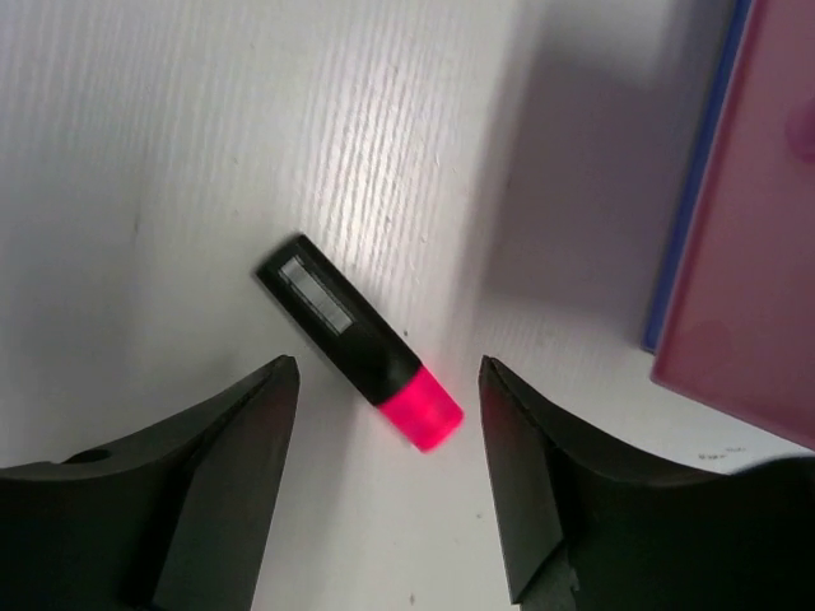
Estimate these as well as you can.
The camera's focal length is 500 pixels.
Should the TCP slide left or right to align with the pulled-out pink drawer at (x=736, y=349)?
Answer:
Right.
